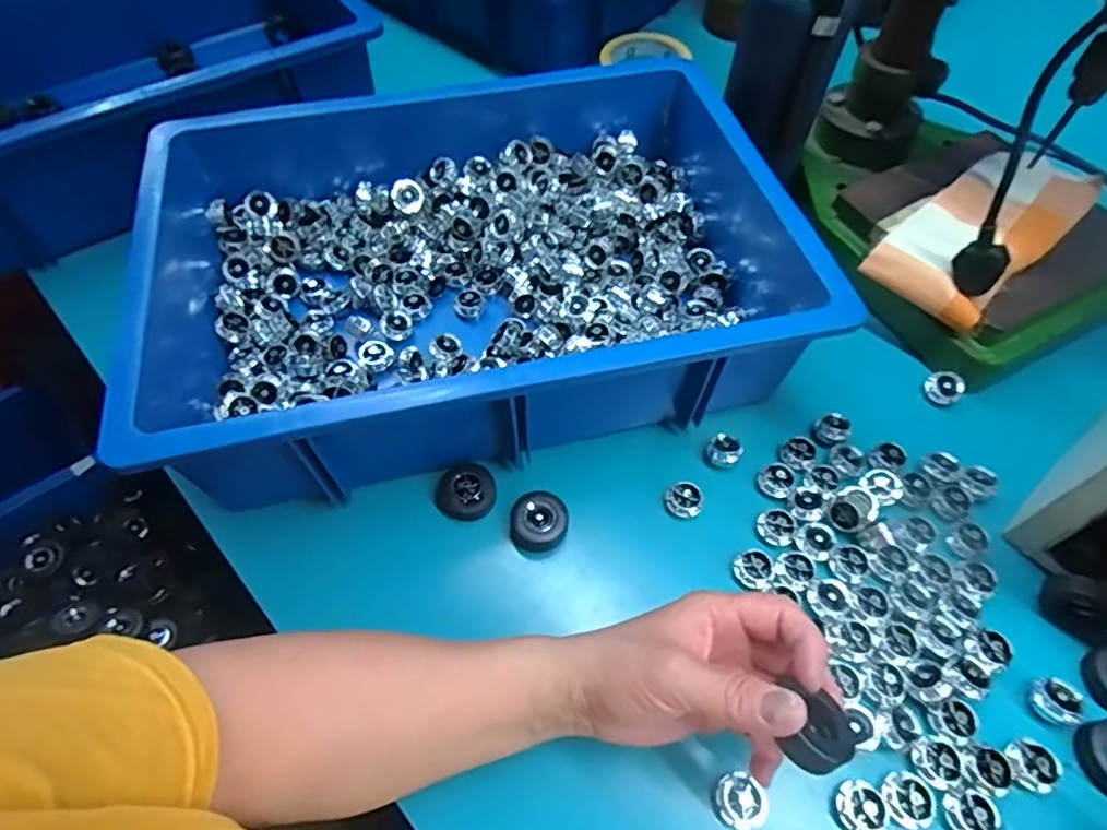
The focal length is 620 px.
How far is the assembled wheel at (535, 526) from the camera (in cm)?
40.9
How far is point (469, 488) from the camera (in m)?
0.415
